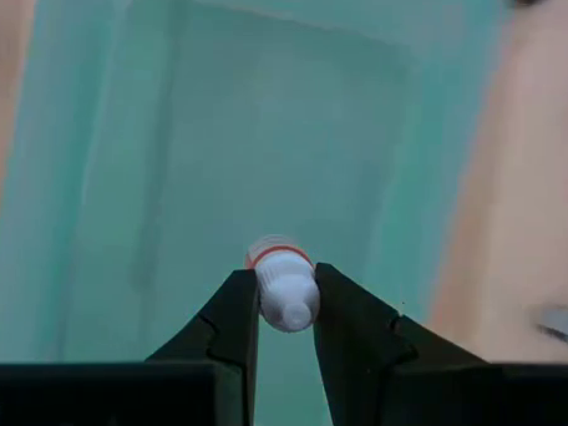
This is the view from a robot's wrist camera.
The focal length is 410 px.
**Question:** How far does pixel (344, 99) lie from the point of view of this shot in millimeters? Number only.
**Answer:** 224

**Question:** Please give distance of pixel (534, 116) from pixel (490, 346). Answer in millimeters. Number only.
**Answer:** 129

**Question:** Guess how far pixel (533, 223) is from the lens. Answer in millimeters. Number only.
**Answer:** 234

